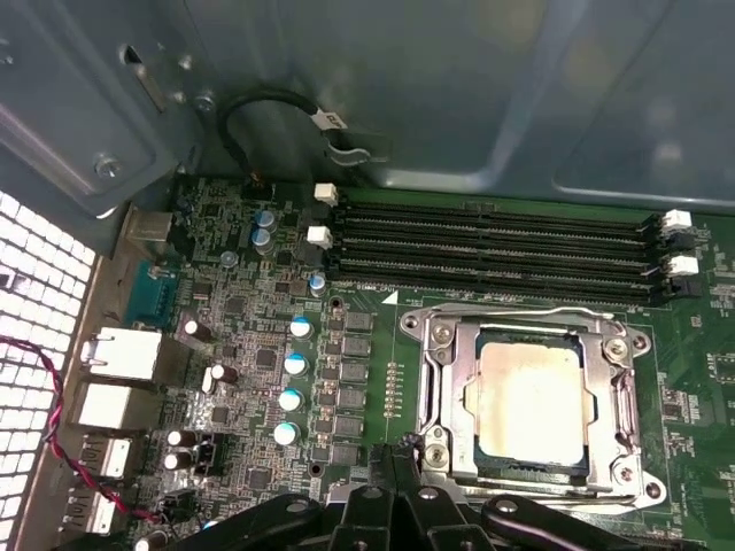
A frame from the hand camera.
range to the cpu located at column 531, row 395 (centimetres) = 17.4
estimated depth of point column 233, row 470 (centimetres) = 17.5
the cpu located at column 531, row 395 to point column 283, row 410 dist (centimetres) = 9.7
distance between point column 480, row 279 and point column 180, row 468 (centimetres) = 14.0
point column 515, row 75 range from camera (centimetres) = 14.6
